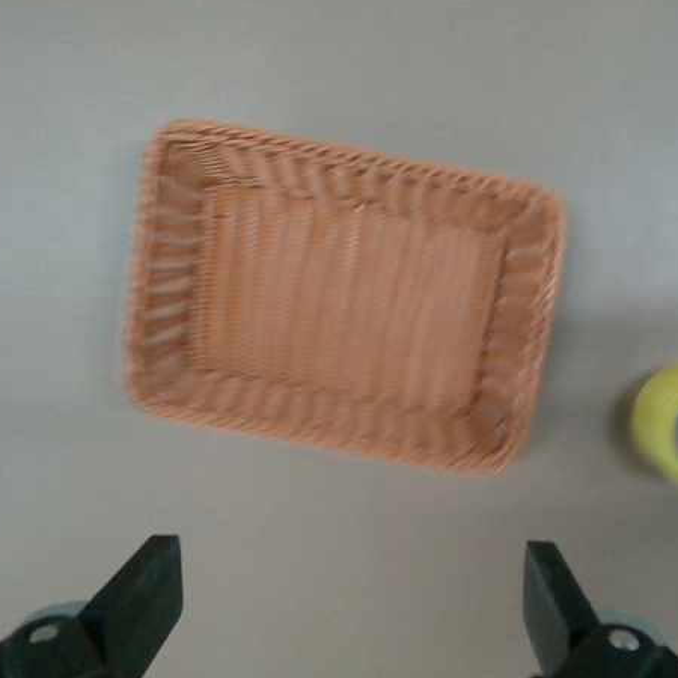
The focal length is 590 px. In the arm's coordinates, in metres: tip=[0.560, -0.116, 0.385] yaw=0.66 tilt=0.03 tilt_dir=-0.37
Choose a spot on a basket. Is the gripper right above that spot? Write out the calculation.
Basket: at (344, 299)
Spot straight below the gripper: (373, 383)
Gap right in the image: about -0.022 m
Gap up in the image: about 0.071 m
Image right, in the arm's axes = (cos(yaw), sin(yaw)) = (cos(0.66), sin(0.66)) = (0.790, 0.613)
Image up, in the arm's axes = (-sin(yaw), cos(yaw)) = (-0.613, 0.790)
Move = gap right * image right + gap up * image up = -0.022 * (0.790, 0.613) + 0.071 * (-0.613, 0.790) = (-0.061, 0.043) m
New position = tip + move = (0.560, -0.116) + (-0.061, 0.043) = (0.499, -0.073) m
Distance to move = sqrt((-0.061)^2 + 0.043^2) = 0.075 m
Lined up (within 0.02 m)? 0.075 >= 0.02, so no
